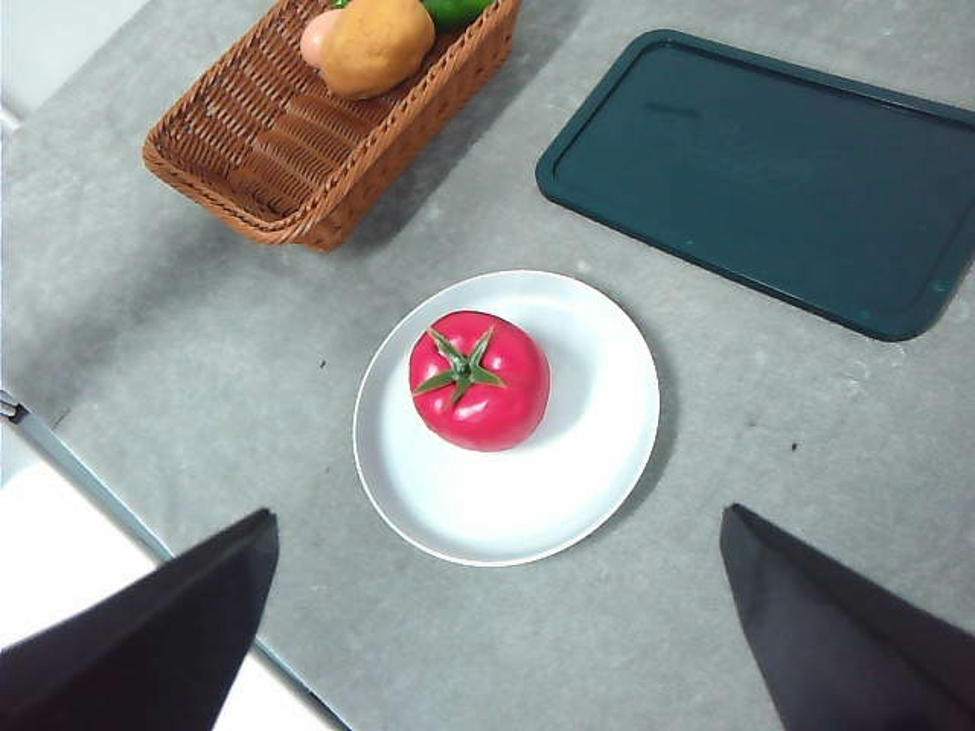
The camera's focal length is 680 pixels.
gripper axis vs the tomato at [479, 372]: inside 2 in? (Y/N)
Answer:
N.
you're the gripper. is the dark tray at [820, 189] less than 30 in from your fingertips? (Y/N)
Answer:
Y.
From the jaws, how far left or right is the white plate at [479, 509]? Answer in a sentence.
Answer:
To line the gripper up with the white plate, it needs to move 0.5 in to the left.
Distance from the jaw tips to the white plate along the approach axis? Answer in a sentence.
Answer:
The remaining forward travel before the fingers are even with the white plate is 9.2 in.
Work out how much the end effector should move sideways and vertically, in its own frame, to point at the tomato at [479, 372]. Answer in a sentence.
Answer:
The in-plane displacement from the gripper axis to the tomato at [479, 372] amounts to 0.4 in to the left and 2.6 in down.
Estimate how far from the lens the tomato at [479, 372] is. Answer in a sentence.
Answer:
Looking through the camera, the tomato at [479, 372] is about 14.4 in away.
